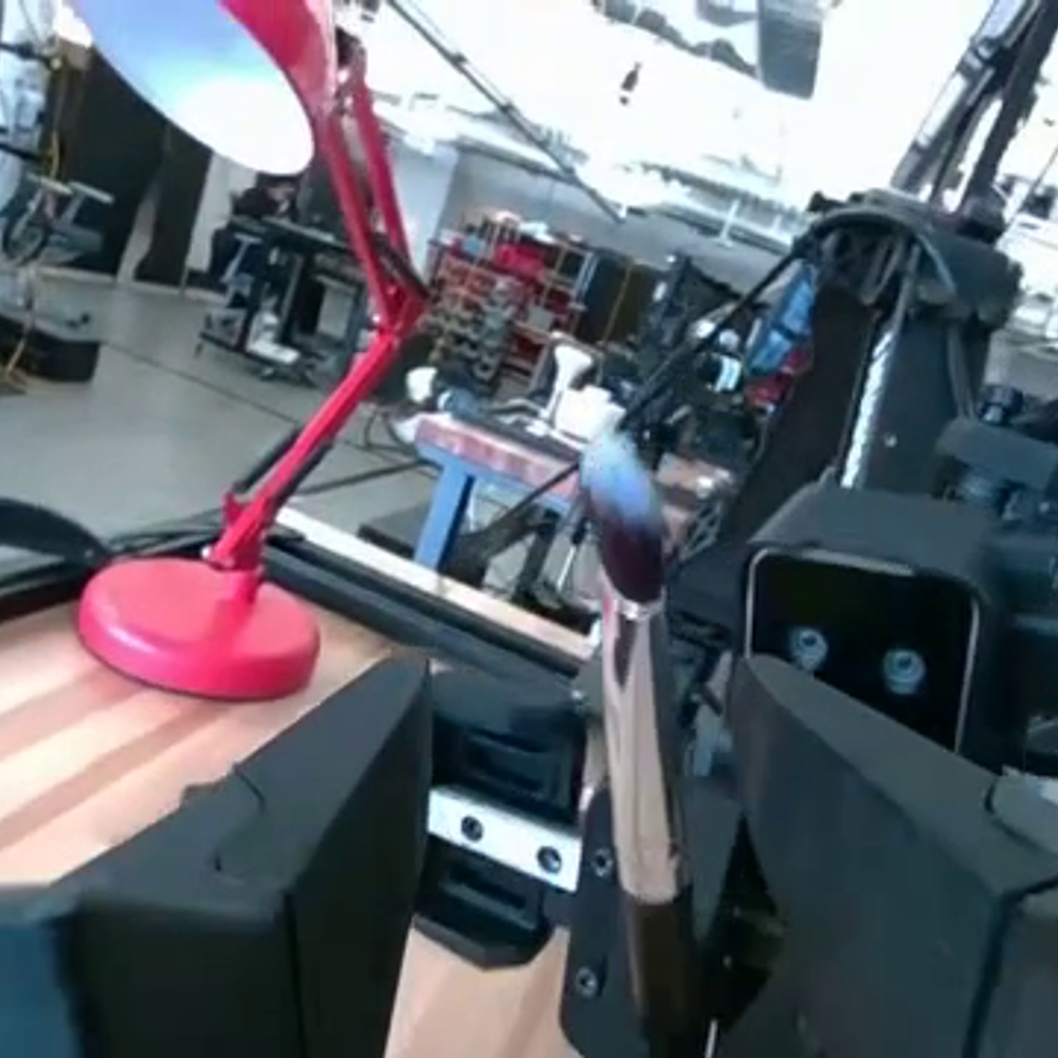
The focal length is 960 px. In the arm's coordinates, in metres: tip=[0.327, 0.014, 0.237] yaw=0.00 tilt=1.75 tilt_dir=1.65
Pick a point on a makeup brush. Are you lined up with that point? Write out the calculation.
Makeup brush: at (621, 615)
Where the gripper would land if lowered vertically: below the image
Error right in the image ≈ -0.005 m
Error up in the image ≈ -0.012 m, ignoring height (the point only appears above the landing spot because of the viewpoint)
Image right, in the arm's axes = (cos(yaw), sin(yaw)) = (cos(0.00), sin(0.00)) = (1.000, 0.000)
Image up, in the arm's axes = (-sin(yaw), cos(yaw)) = (0.000, 1.000)
Move = error right × image right + error up × image up = -0.005 × (1.000, 0.000) + (-0.012) × (0.000, 1.000) = (-0.005, -0.012) m
New position = tip + move = (0.327, 0.014) + (-0.005, -0.012) = (0.322, 0.002) m
Distance to move = √((-0.005)² + (-0.012)²) = 0.013 m
Lined up (within 0.02 m)? 0.013 < 0.02, so yes
